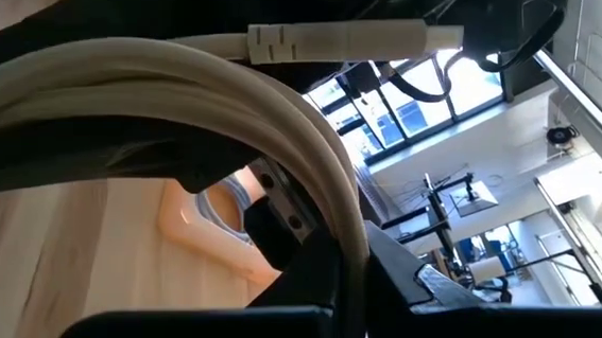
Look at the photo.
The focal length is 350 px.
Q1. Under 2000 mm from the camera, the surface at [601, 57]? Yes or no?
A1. No

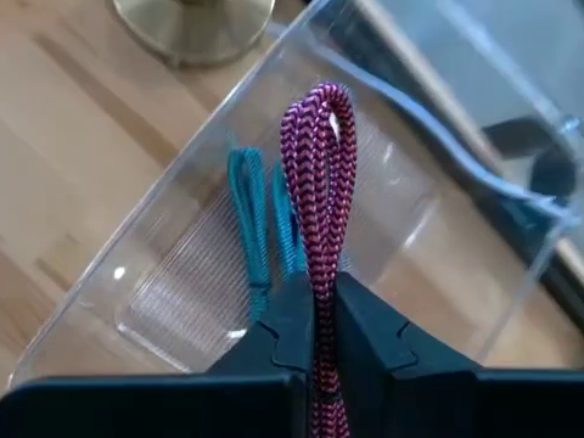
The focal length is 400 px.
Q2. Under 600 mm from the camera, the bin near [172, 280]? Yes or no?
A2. Yes

